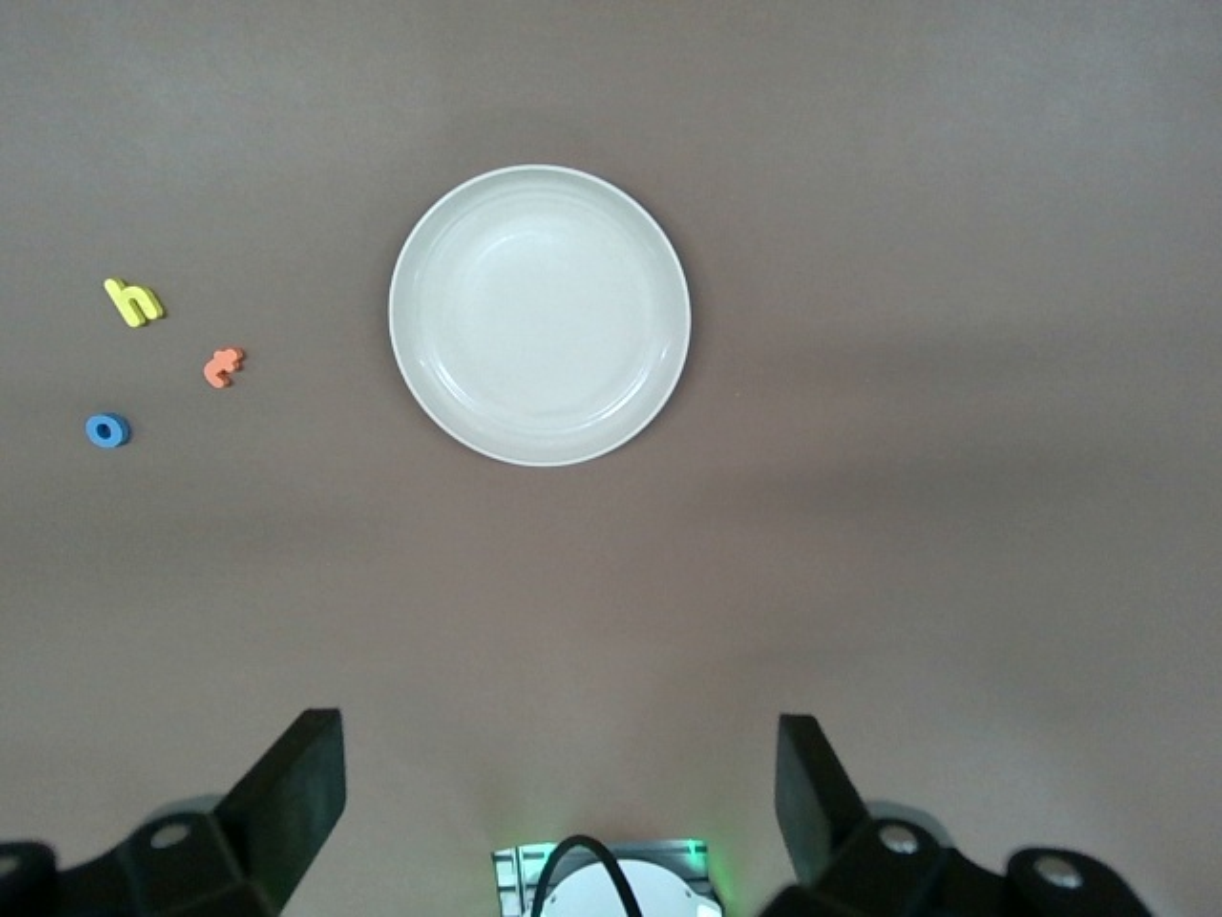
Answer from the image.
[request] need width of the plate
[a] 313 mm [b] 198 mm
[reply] [b] 198 mm
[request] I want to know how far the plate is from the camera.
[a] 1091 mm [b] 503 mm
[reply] [b] 503 mm
